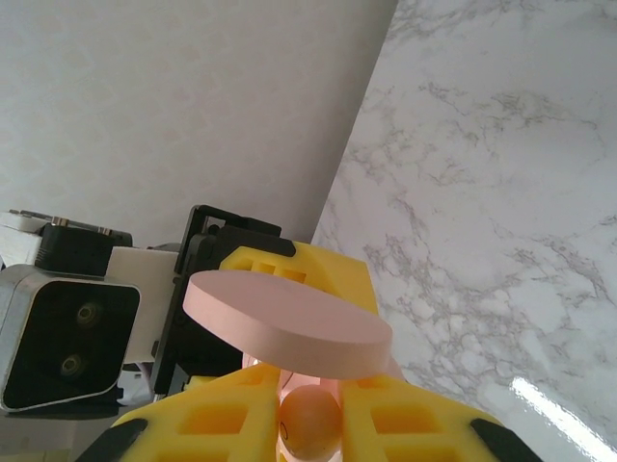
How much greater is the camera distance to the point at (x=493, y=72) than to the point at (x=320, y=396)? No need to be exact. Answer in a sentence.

The gap is 38 cm.

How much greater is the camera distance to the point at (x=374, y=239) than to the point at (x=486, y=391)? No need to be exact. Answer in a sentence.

The gap is 20 cm.

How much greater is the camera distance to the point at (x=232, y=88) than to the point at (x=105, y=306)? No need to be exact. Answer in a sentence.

The gap is 52 cm.

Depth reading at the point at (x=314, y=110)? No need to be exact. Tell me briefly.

Close to 74 cm.

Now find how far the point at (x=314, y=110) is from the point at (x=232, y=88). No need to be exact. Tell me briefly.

Roughly 16 cm in a straight line.

